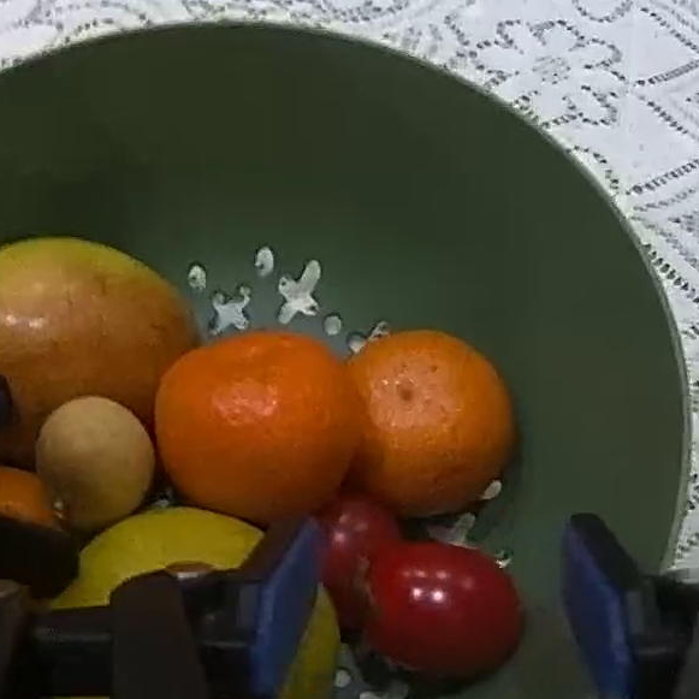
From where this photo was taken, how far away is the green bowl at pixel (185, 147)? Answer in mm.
236mm

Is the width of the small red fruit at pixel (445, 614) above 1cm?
yes

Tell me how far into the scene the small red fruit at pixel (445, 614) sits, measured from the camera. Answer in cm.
18.1cm

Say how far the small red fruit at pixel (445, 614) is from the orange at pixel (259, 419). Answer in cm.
5.6cm

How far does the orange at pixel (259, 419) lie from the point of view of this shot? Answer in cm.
18.1cm

